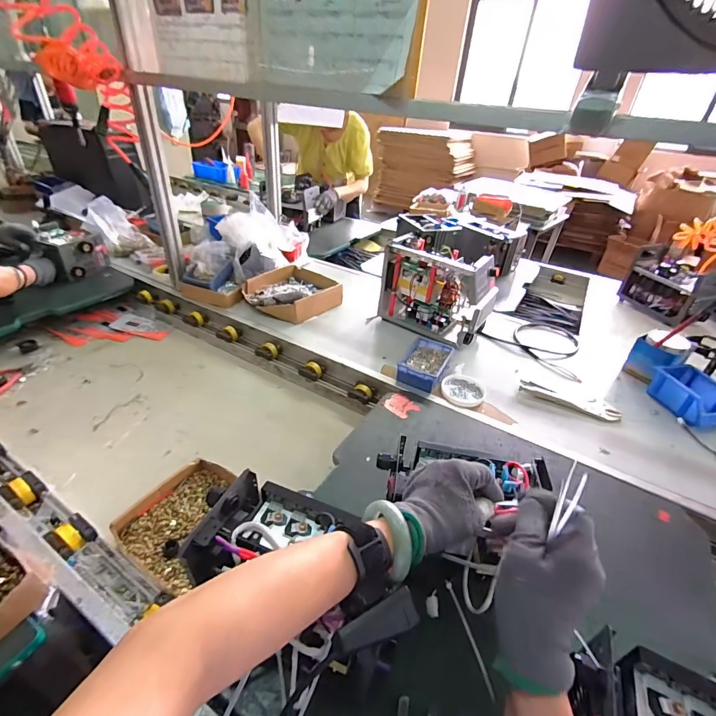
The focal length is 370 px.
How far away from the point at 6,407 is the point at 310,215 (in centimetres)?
126.7

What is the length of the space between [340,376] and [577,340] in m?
0.725

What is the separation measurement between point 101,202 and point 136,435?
39.34 inches

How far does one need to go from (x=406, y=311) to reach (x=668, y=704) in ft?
2.957

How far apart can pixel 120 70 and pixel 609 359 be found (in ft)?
4.730

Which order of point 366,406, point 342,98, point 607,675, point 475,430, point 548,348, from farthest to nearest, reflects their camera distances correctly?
point 548,348
point 366,406
point 475,430
point 342,98
point 607,675

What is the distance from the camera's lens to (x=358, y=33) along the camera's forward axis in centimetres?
58.0

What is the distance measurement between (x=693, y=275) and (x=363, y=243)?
128.0 cm

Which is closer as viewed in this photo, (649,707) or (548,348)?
(649,707)

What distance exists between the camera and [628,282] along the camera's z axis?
1.373 meters

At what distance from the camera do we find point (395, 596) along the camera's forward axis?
31.3 centimetres

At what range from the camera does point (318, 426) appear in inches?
33.76

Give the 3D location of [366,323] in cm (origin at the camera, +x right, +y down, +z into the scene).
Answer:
(2.7, -10.3, 112.9)

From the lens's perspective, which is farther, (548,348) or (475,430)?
(548,348)

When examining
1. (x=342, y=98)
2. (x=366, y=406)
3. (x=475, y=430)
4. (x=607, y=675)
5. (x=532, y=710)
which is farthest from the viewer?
(x=366, y=406)

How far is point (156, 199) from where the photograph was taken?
1.036 metres

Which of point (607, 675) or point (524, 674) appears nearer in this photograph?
point (524, 674)

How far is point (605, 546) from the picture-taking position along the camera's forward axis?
633 millimetres

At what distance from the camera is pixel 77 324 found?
3.647 feet

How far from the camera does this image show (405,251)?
1.001 m

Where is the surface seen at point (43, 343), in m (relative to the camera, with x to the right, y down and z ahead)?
(-0.882, -0.041, 1.045)

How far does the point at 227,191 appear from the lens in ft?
8.222

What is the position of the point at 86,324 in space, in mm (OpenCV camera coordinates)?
(-817, -101, 1120)
